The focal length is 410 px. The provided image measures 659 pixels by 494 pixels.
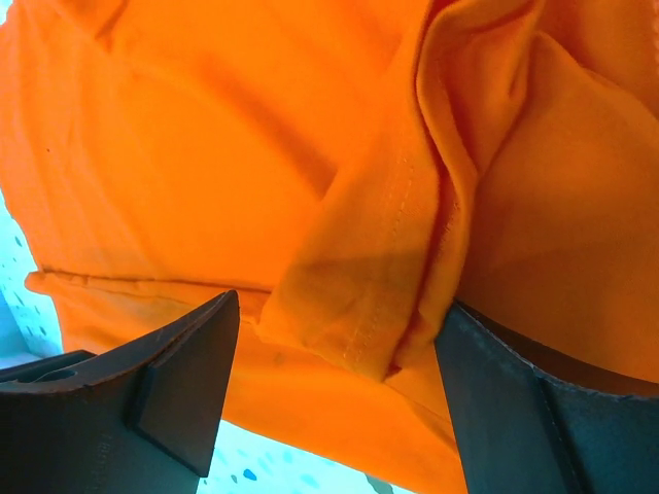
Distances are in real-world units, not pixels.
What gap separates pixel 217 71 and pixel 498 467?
18.0cm

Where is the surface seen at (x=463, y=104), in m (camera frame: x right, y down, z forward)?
(0.036, -0.043, 0.116)

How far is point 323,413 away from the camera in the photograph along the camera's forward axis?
8.83 inches

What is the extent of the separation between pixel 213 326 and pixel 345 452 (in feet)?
0.437

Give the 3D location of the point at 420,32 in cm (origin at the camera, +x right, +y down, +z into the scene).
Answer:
(2.2, -6.0, 10.8)

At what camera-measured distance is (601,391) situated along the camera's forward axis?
0.061 metres

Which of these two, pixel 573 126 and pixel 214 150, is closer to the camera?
pixel 573 126

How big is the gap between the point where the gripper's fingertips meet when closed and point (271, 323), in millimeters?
42

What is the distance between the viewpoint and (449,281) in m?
0.127

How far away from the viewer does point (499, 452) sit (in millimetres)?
88

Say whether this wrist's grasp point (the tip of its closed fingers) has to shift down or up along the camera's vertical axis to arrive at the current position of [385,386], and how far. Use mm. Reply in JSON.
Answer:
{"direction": "down", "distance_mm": 41}

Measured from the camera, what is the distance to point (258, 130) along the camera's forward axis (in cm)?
17.5

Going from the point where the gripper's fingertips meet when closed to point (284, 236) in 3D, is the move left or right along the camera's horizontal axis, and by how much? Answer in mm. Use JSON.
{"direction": "left", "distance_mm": 24}

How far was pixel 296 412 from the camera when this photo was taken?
0.788 feet

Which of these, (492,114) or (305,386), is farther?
(305,386)

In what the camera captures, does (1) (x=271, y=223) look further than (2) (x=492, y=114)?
Yes

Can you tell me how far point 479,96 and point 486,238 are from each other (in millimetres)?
44

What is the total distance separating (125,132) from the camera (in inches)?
9.78

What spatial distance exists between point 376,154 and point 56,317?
510mm

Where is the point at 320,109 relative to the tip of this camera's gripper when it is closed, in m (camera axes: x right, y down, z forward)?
(-0.005, -0.073, 0.007)

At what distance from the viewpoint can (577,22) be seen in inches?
3.95

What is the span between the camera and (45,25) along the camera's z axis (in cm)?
25.7

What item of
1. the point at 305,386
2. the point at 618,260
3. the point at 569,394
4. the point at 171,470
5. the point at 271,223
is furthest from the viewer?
the point at 305,386

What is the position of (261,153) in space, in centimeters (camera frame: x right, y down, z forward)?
(-3.5, -4.5, 18.3)

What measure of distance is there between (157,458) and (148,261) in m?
0.230

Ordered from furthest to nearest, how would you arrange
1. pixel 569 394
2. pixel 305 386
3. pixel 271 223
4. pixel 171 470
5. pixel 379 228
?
pixel 305 386, pixel 271 223, pixel 379 228, pixel 171 470, pixel 569 394

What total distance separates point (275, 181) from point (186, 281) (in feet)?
0.391
